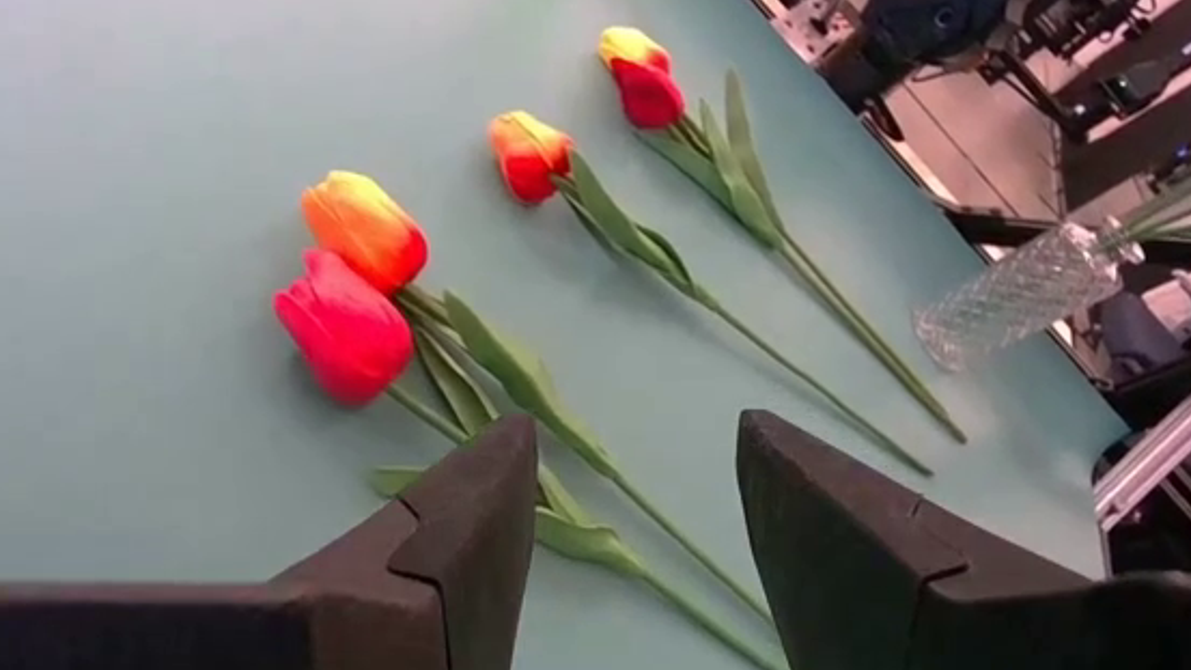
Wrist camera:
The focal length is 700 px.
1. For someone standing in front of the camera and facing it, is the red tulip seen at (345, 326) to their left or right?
right
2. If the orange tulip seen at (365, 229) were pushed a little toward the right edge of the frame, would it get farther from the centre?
no
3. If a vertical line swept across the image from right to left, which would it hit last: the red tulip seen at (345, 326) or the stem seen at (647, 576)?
the red tulip
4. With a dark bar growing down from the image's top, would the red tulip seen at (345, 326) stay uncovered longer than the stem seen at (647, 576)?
no
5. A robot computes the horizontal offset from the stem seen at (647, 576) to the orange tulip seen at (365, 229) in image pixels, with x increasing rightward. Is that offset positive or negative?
negative
